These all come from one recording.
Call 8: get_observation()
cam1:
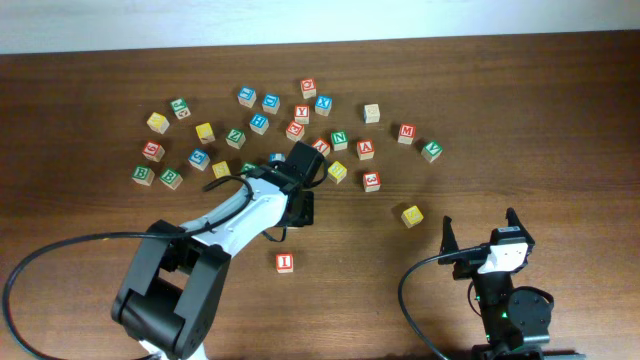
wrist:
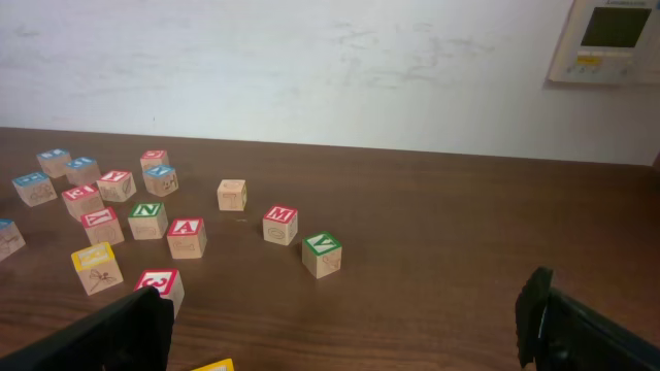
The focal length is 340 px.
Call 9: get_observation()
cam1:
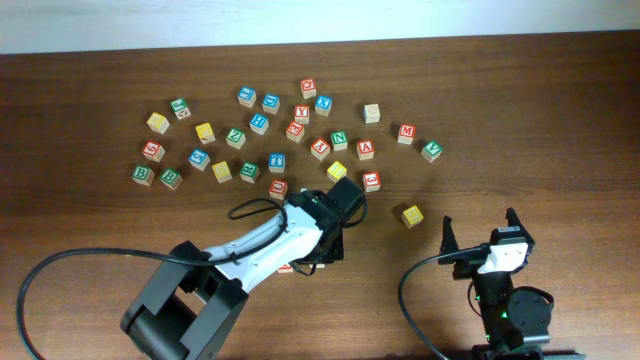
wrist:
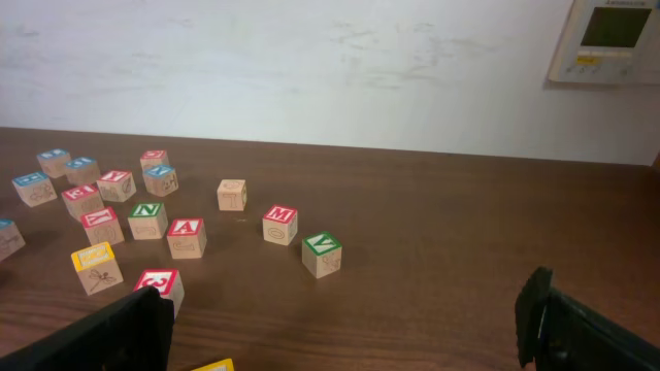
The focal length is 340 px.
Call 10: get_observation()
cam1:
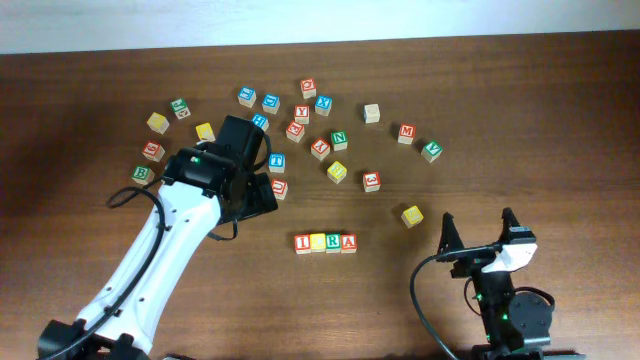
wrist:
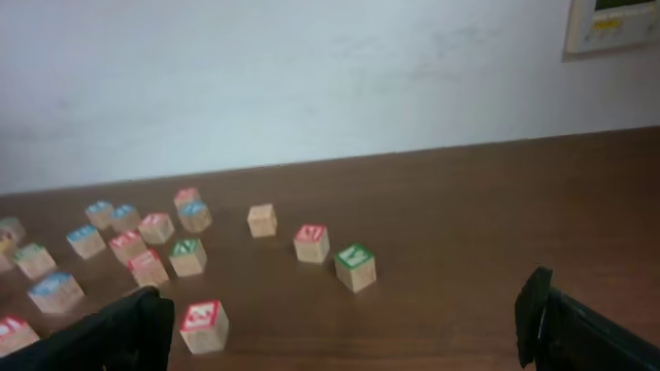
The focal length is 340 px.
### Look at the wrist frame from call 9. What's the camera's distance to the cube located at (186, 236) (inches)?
The range from the camera to the cube located at (186, 236) is 13.4 inches.

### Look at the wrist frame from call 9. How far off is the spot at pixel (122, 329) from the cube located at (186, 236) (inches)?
The distance of the cube located at (186, 236) from the spot at pixel (122, 329) is about 11.3 inches.

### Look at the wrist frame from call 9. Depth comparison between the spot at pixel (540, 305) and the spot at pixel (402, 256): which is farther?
Out of the spot at pixel (540, 305) and the spot at pixel (402, 256), the one further from the camera is the spot at pixel (402, 256).

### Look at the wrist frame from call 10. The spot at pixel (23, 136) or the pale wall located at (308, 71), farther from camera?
In terms of distance to the camera, between the spot at pixel (23, 136) and the pale wall located at (308, 71) the larger belongs to the spot at pixel (23, 136).

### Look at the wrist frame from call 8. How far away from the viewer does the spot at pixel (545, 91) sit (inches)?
The spot at pixel (545, 91) lies at roughly 22.7 inches from the camera.

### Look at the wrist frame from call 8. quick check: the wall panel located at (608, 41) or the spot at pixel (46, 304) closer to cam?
Weighing the wall panel located at (608, 41) against the spot at pixel (46, 304) for camera distance, the nearer is the spot at pixel (46, 304).

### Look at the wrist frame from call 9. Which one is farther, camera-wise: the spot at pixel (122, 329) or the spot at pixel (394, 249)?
Of the two, the spot at pixel (122, 329) and the spot at pixel (394, 249), the farther is the spot at pixel (394, 249).

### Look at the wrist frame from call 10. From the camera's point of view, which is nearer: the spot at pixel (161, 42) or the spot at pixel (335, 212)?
Of the spot at pixel (161, 42) and the spot at pixel (335, 212), the one in front from the camera's view is the spot at pixel (335, 212).

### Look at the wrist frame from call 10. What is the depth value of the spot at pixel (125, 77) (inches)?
The range from the camera to the spot at pixel (125, 77) is 23.5 inches.

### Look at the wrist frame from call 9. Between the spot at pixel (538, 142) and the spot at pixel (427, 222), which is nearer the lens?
Of the spot at pixel (427, 222) and the spot at pixel (538, 142), the shallower in depth is the spot at pixel (427, 222).

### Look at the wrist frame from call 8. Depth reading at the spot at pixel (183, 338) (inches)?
The distance between the lens and the spot at pixel (183, 338) is 10.7 inches.

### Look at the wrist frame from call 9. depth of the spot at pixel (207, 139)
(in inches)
As far as I can tell, the spot at pixel (207, 139) is 25.1 inches from the camera.

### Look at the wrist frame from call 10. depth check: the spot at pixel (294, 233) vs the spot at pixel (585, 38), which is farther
Between the spot at pixel (585, 38) and the spot at pixel (294, 233), the one that lies farther from the camera is the spot at pixel (585, 38).

